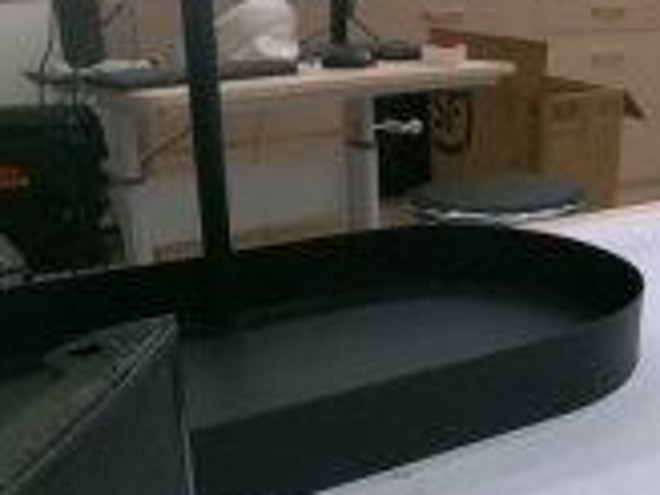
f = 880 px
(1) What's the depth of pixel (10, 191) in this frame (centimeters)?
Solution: around 267.4 cm
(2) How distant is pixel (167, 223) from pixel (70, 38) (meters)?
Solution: around 0.411 m
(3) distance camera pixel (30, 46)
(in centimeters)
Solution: around 298.0 cm
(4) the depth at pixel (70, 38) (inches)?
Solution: around 71.1 in
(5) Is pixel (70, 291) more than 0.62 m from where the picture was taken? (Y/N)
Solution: N
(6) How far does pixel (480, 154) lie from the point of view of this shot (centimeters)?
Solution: around 259.0 cm
